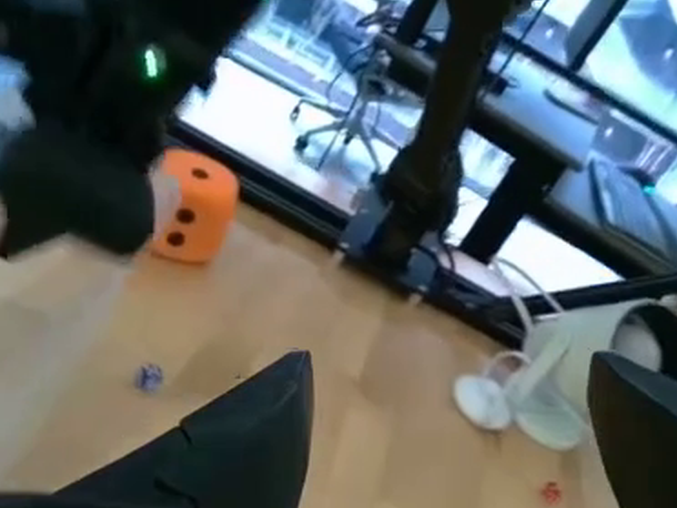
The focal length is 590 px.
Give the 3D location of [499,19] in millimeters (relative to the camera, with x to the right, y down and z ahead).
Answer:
(139, -201, 501)

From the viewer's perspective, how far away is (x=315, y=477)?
484mm

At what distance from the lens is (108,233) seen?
0.258m

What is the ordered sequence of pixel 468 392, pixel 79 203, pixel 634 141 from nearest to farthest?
pixel 79 203 < pixel 468 392 < pixel 634 141

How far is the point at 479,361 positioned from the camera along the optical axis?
74.1cm

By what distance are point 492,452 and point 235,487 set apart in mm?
598

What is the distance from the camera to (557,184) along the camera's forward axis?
1.356 metres

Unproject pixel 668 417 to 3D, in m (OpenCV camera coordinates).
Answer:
(0.045, 0.022, 0.075)

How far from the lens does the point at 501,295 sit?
85.7 centimetres

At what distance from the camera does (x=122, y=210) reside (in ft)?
0.846

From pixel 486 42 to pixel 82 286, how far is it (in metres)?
0.421

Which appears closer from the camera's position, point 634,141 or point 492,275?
point 492,275

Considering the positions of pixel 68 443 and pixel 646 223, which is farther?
pixel 646 223

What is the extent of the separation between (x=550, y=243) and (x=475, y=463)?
2.832 ft

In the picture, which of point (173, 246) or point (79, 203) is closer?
point (79, 203)

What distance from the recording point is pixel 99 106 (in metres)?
0.275

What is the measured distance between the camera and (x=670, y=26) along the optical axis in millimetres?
3097

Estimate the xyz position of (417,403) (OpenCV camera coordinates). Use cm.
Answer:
(8.5, 15.9, 61.9)

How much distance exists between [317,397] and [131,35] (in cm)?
38.4

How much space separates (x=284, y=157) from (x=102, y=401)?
1.702ft

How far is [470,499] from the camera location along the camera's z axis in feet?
1.773

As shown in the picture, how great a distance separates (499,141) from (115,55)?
3.787ft

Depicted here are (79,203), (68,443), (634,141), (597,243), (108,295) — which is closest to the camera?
(79,203)
